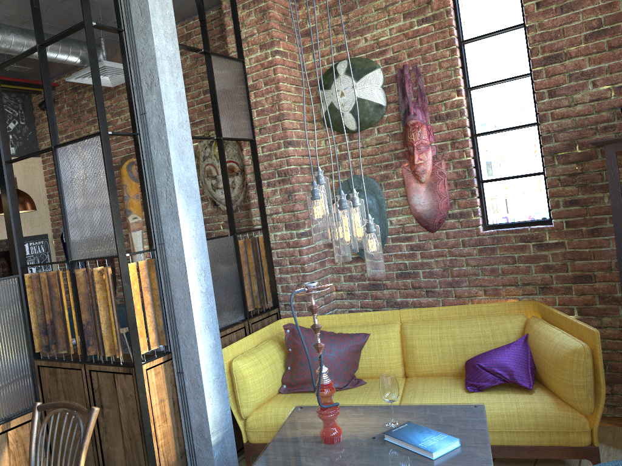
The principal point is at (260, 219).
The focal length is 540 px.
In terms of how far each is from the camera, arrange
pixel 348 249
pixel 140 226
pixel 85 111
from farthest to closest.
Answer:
1. pixel 85 111
2. pixel 140 226
3. pixel 348 249

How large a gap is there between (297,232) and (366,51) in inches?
54.3

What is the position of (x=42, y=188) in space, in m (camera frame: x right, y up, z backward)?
(-2.49, 0.35, -6.10)

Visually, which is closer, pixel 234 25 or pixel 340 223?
pixel 340 223

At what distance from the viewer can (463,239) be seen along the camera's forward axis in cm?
354

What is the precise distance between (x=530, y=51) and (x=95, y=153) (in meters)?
2.62

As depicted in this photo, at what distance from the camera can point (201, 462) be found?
2995 millimetres

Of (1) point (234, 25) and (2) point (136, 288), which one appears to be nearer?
(2) point (136, 288)

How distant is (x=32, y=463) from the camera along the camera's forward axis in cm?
210

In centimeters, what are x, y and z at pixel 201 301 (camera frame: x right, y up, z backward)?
(-32, -46, -299)

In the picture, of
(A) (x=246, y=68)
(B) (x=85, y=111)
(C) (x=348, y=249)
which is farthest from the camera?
(B) (x=85, y=111)

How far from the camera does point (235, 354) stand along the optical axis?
10.9ft

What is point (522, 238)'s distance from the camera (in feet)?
11.0

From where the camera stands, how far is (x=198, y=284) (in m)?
2.99

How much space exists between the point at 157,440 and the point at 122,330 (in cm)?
63

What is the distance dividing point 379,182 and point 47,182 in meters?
4.00

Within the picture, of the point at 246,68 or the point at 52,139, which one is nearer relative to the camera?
the point at 52,139

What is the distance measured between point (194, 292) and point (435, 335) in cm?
156

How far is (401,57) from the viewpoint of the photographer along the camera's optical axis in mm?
3664

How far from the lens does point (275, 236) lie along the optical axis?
3.96m

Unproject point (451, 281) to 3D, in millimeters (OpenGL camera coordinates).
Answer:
(1293, -423, -3613)

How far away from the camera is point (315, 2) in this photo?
13.1ft

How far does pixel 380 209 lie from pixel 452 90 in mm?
919
